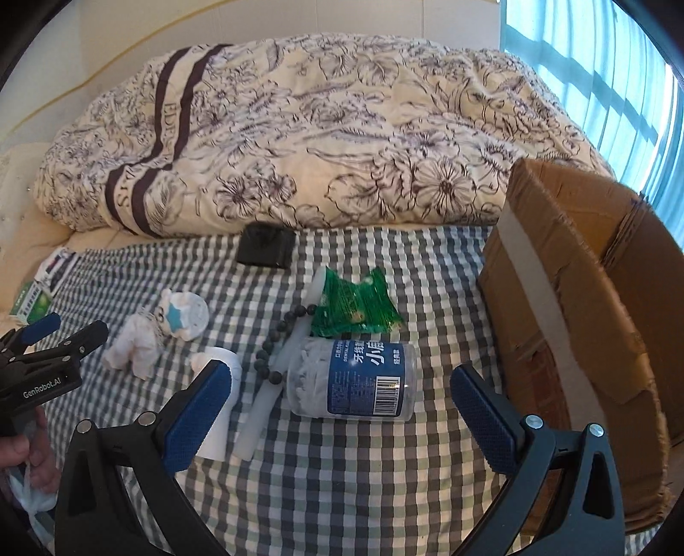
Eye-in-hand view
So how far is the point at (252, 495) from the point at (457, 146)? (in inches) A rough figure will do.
18 in
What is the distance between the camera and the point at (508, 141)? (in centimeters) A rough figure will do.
31 cm
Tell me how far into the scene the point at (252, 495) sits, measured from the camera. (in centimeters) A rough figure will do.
15 cm
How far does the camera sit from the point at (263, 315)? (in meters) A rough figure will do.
0.27 m
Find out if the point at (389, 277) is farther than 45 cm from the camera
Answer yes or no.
no
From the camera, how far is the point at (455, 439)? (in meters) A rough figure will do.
0.17 m
